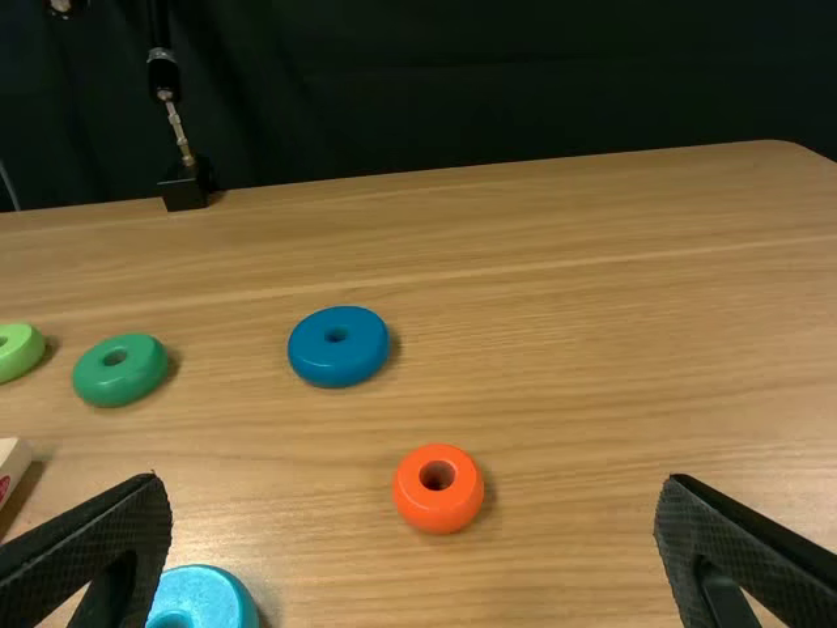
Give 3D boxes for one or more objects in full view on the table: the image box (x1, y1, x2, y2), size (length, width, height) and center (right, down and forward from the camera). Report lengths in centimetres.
1. orange ring: [392, 444, 484, 534], [4.0, 4.0, 2.1], [1.0, 8.8, 24.3] cm

